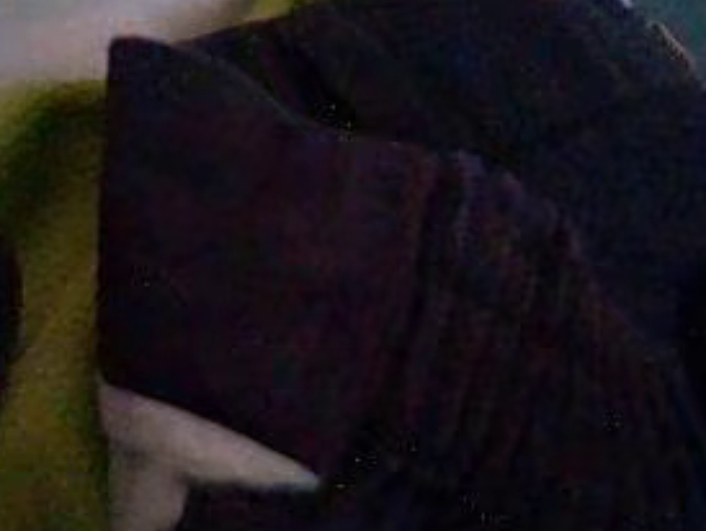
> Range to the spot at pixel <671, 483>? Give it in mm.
102 mm
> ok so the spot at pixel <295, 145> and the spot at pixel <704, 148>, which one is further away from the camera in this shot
The spot at pixel <704, 148>
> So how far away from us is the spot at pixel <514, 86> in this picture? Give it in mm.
140 mm
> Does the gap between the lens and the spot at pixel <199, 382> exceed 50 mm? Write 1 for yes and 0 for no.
1
